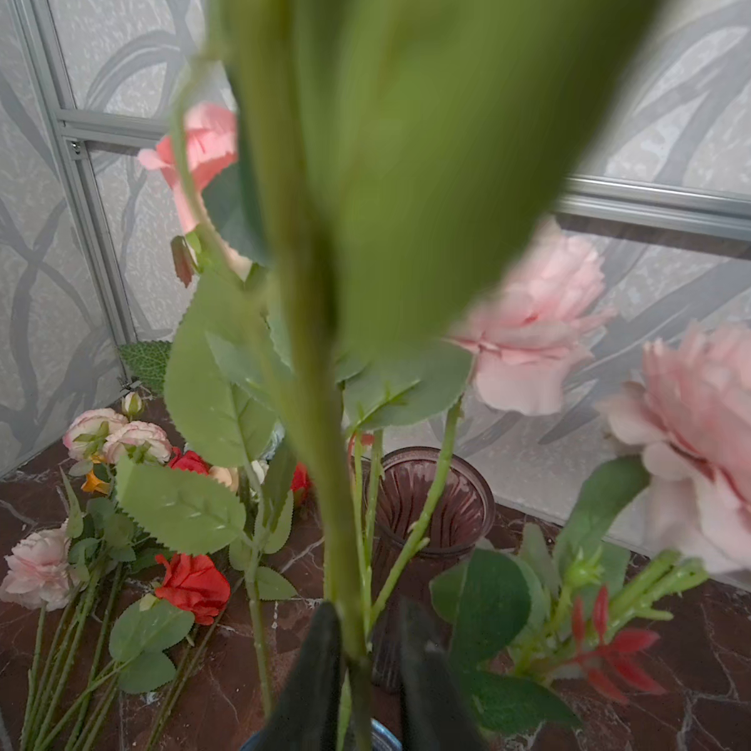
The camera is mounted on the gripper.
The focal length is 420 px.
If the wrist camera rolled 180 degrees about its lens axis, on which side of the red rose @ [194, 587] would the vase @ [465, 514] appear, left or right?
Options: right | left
left
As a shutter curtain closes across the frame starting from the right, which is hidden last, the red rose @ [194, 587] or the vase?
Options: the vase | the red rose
the red rose
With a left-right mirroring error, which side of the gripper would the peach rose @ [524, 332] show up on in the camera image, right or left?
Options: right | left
left
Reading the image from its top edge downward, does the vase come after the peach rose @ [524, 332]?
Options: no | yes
yes
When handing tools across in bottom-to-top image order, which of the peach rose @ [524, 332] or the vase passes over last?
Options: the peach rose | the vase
the peach rose
